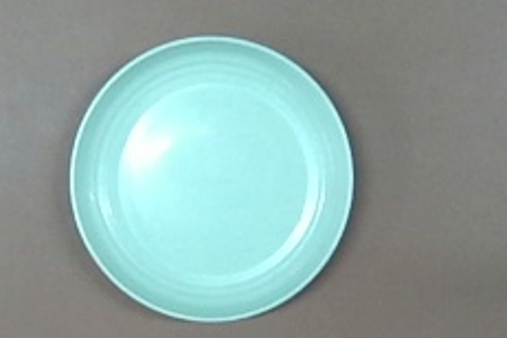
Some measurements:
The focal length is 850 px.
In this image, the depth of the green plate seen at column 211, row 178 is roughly 24.5 inches.
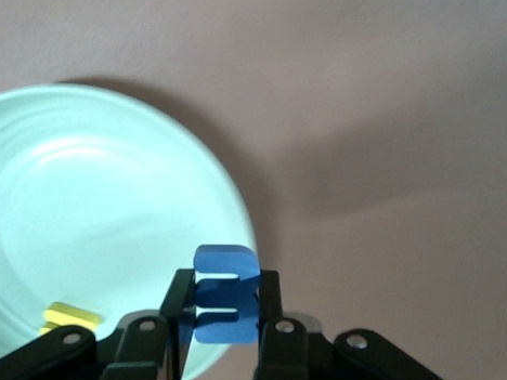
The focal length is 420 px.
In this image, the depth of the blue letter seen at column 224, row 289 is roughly 5.7 inches.
